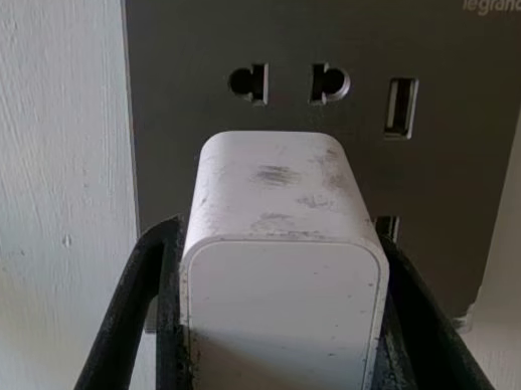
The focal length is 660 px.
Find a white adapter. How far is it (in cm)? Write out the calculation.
Pixel: (283, 283)
Edges: (184, 323), (380, 328)
Span in the image = sqrt((380 - 184)**2 + (328 - 323)**2) = 196 px
True span ~ 2.9 cm
Distance = focal length * true span / span in the image = 660 * 2.9 / 196 = 9.8 cm
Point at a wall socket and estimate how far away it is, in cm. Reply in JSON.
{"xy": [376, 57], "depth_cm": 13.4}
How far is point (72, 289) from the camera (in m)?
0.173
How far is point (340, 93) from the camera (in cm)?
13.8
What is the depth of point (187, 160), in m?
0.145
